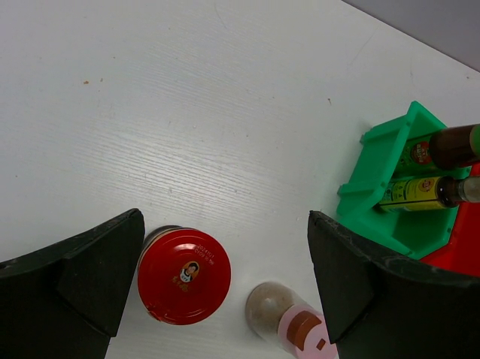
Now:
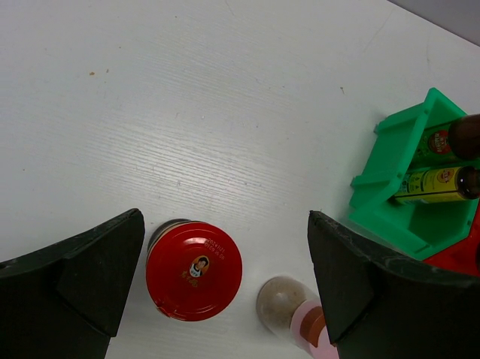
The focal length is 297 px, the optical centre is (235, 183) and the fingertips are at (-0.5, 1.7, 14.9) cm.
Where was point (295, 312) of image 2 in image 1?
[282, 317]
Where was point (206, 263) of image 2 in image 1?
[196, 268]
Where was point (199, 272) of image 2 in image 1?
[189, 277]
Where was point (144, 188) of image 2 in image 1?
[136, 195]
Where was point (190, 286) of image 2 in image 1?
[180, 291]
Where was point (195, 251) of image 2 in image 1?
[185, 256]
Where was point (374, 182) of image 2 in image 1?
[359, 190]
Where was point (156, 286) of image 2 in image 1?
[147, 291]
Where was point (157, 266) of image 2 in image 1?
[149, 272]
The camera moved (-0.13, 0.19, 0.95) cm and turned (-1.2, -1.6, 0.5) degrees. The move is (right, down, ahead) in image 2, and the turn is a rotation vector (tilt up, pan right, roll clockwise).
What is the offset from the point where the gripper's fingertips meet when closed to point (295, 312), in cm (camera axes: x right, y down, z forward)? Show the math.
Match in image 1: (282, 317)
Lens distortion: small
Corrected for the turn = (282, 317) rotated by (1.2, 1.6, -0.5) degrees = (291, 310)
Parallax in x = 291 - 295 = -4 px, too small to triangulate
Depth ~ 27.7 cm
Right of the camera ~ 5.7 cm
Down from the camera ~ 12.2 cm
Offset = (right, down, depth) - fingertips = (5.7, 12.2, 27.7) - (-0.5, 1.7, 14.9) = (6.2, 10.5, 12.8) cm
If I closed now, would that point be between the fingertips? no
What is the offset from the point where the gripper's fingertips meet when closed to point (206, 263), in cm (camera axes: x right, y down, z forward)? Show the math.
Match in image 1: (196, 268)
Lens distortion: small
Corrected for the turn = (196, 268) rotated by (1.2, 1.6, -0.5) degrees = (205, 261)
Parallax in y = 261 - 263 = -2 px, too small to triangulate
Depth ~ 19.9 cm
Right of the camera = (x - centre x) * depth / focal length = (206 - 235) * 19.9 / 297 = -1.9 cm
Down from the camera = (y - centre y) * depth / focal length = (263 - 183) * 19.9 / 297 = 5.4 cm
Offset = (right, down, depth) - fingertips = (-1.9, 5.4, 19.9) - (-0.5, 1.7, 14.9) = (-1.4, 3.7, 5.0) cm
If I closed now, would that point be between the fingertips? no
